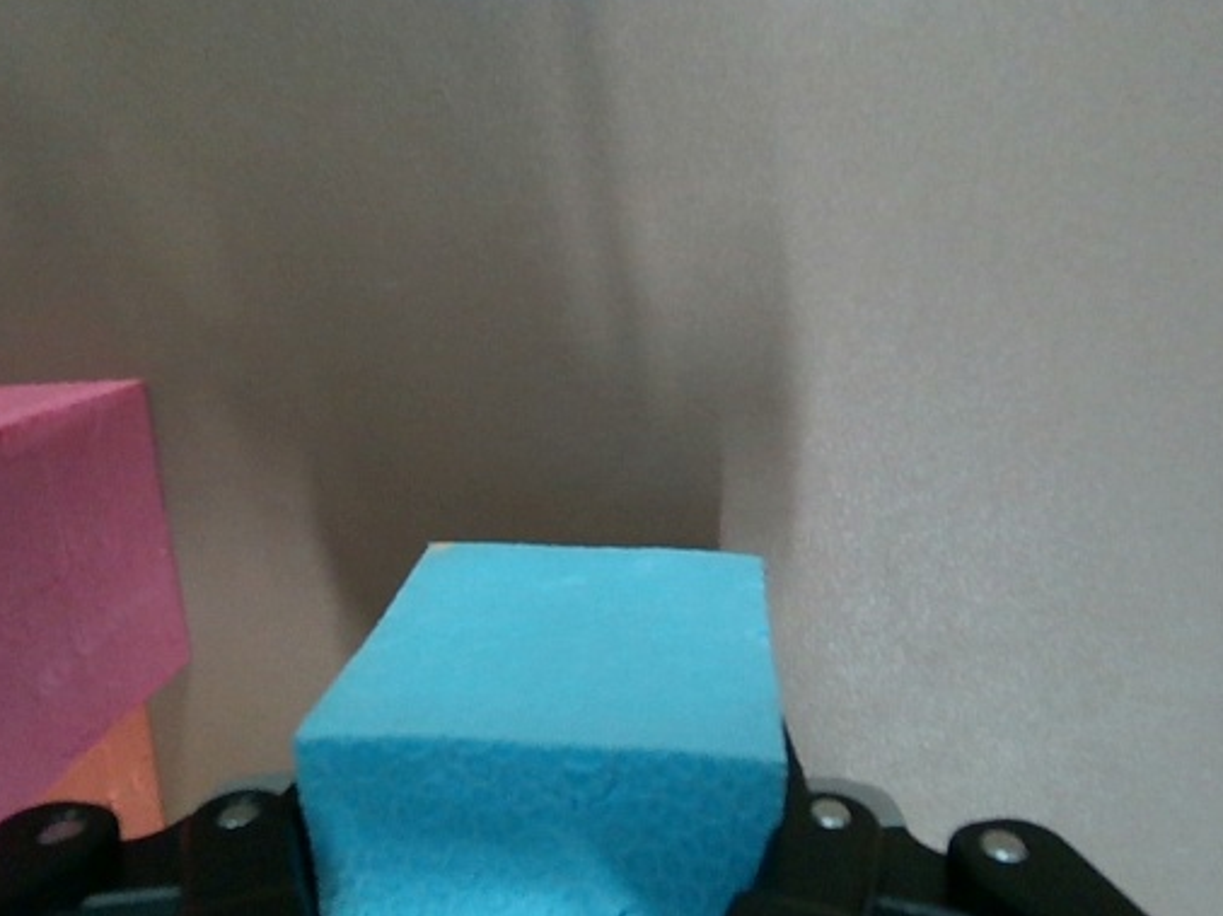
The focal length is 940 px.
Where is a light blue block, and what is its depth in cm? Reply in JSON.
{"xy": [540, 767], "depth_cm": 10.8}
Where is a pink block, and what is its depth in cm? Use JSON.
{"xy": [18, 605], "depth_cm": 14.3}
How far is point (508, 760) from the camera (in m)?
0.108
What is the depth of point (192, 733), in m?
0.196
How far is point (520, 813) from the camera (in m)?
0.109
